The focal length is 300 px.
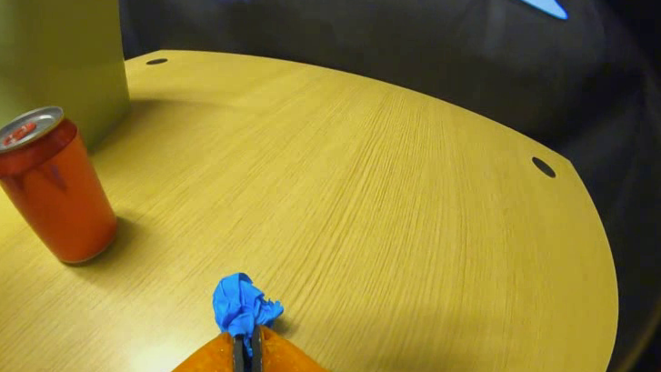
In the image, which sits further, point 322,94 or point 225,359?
point 322,94

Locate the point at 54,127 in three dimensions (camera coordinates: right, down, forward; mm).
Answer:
(-151, -48, 115)

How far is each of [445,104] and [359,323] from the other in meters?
0.563

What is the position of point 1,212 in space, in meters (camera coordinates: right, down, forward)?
(-0.338, 0.013, 0.169)

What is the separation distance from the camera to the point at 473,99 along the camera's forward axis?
0.577 m

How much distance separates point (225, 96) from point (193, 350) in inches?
15.97

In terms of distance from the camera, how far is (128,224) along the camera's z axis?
198 millimetres

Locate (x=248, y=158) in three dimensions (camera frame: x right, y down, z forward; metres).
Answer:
(-0.081, -0.033, 0.295)

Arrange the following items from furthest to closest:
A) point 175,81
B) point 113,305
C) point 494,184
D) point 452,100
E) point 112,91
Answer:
point 452,100
point 175,81
point 494,184
point 112,91
point 113,305

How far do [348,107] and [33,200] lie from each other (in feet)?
1.378

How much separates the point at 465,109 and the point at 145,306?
67.7 cm

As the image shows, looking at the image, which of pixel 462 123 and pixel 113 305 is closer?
pixel 113 305

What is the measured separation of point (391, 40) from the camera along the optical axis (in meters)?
0.566

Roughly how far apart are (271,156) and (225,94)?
0.707ft

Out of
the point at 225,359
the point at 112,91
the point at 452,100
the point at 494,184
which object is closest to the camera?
the point at 225,359

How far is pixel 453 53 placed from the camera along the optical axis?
1.748 feet

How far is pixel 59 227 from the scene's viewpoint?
0.433 ft

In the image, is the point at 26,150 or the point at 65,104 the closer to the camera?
the point at 26,150

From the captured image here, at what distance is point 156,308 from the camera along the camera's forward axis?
148 millimetres

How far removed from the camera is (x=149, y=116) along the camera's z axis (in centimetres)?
35.3

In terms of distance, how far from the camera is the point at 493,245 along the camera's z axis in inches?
10.20

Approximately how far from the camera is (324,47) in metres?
0.627

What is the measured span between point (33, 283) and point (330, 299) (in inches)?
8.95
